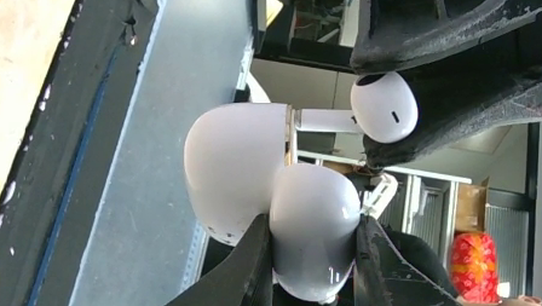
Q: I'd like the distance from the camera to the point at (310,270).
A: ~0.127 meters
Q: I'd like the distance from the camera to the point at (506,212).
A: ~3.848 meters
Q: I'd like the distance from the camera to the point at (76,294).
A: ~0.437 meters
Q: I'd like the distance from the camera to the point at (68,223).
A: ~0.402 meters
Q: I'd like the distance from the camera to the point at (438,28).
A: ~0.130 meters
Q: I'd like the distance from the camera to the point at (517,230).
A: ~3.782 meters
